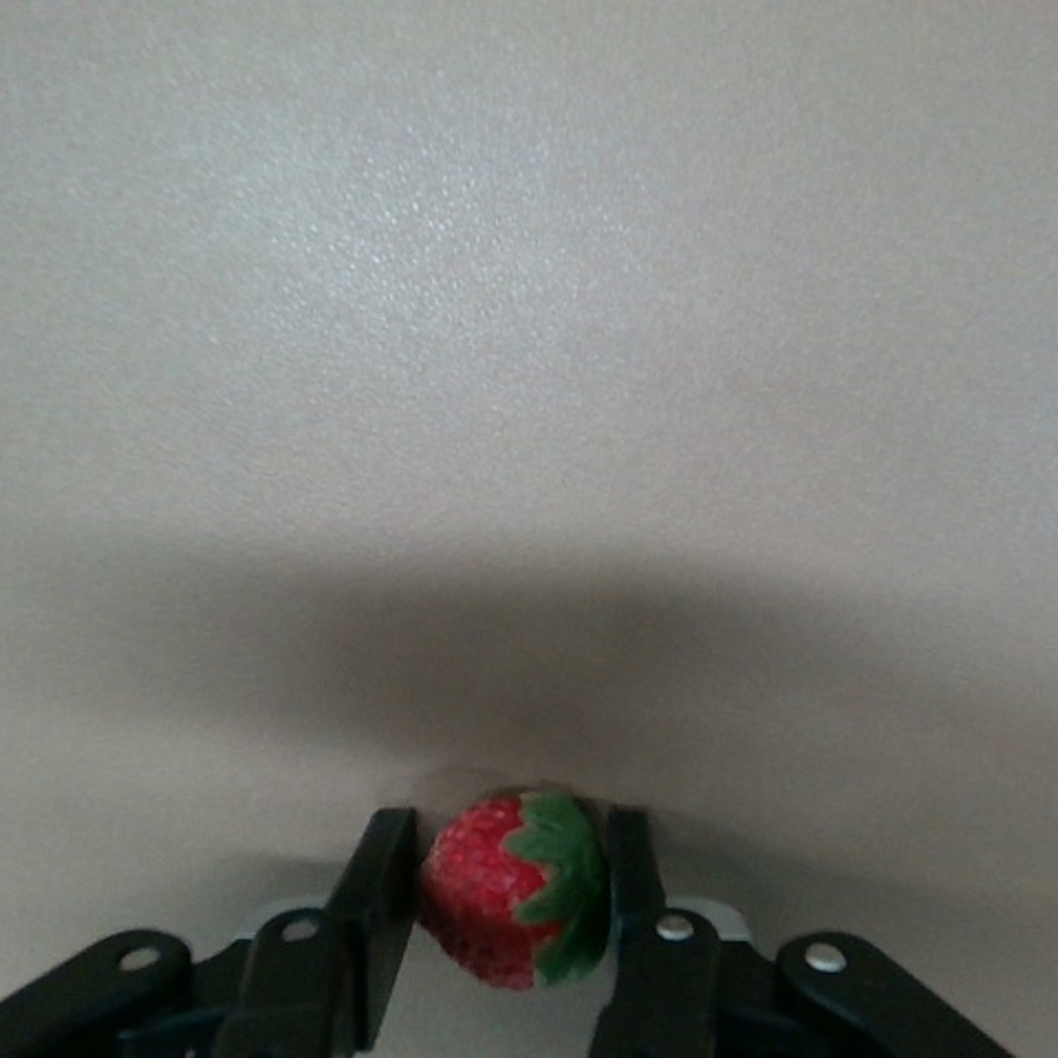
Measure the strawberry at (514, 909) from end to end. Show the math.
True span ≈ 2.9 cm
Opposite edges: (514, 794), (514, 988)
Span in pixels = 988 - 794 = 194 px
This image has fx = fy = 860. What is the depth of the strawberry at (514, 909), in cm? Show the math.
Distance from the camera = focal length * true span / span in pixels = 860 * 2.9 / 194 = 12.9 cm
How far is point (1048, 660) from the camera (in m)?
0.154
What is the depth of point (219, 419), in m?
0.138
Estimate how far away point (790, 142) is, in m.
0.140
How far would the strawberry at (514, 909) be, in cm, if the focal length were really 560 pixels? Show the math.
Distance from the camera = focal length * true span / span in pixels = 560 * 2.9 / 194 = 8.4 cm
